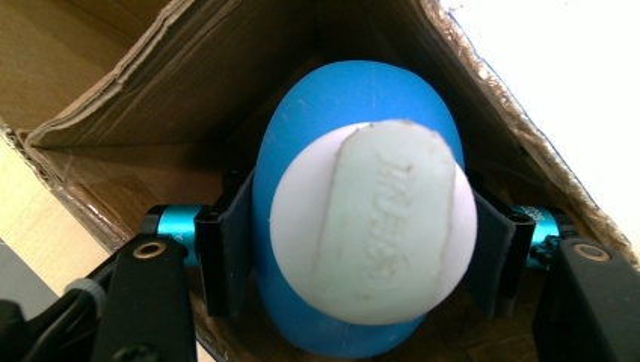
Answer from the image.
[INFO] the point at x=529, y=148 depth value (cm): 9.1
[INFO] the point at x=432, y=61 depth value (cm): 9.0
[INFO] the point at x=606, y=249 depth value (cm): 7.0
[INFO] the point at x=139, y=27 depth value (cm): 23.1
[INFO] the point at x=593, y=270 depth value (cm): 6.4
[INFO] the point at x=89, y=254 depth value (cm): 26.9
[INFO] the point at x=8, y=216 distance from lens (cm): 26.6
